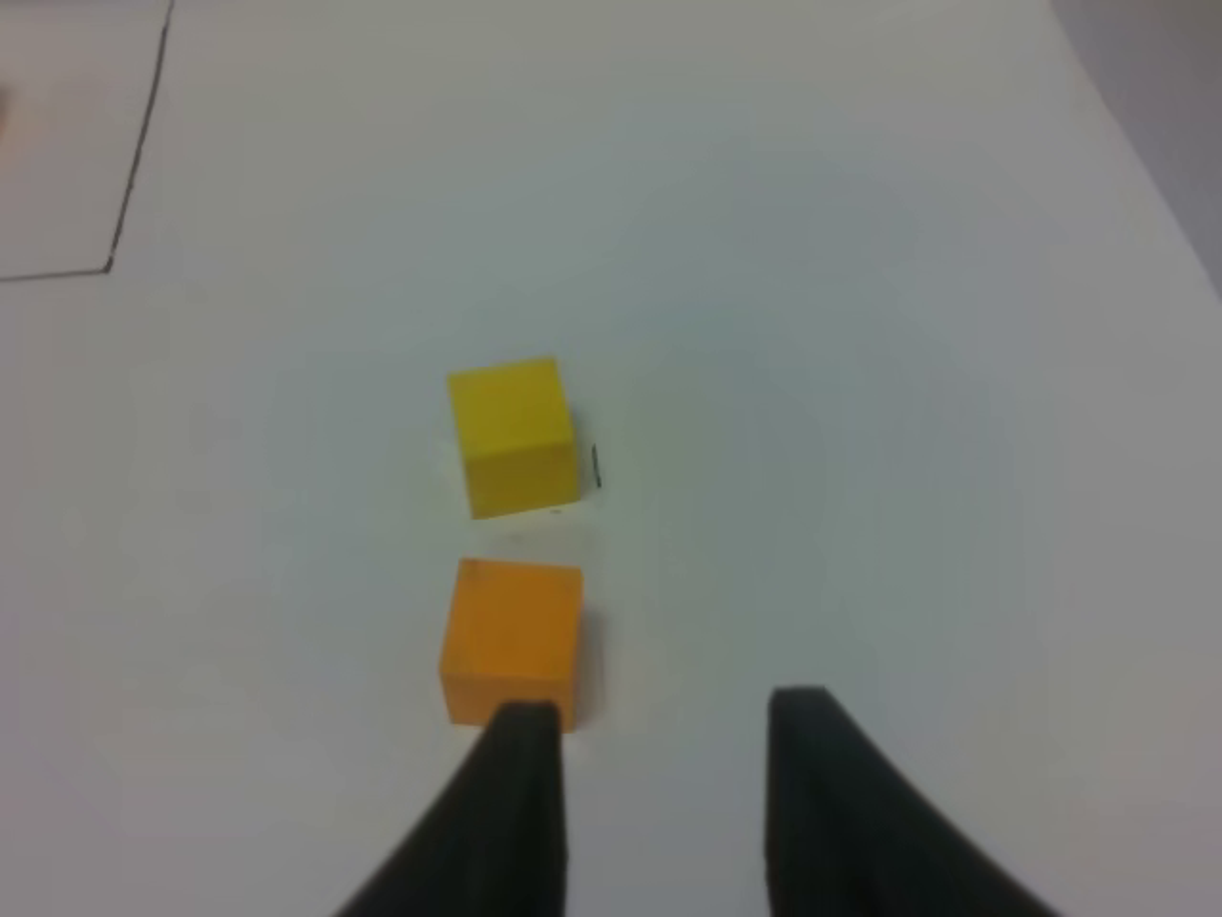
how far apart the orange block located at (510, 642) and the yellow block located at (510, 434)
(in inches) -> I get 3.2 inches.
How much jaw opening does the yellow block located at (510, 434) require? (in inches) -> 1.6 inches, roughly.
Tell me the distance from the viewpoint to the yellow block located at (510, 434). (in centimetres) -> 40.9 centimetres, roughly.
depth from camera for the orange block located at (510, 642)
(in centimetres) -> Looks like 36.1 centimetres.
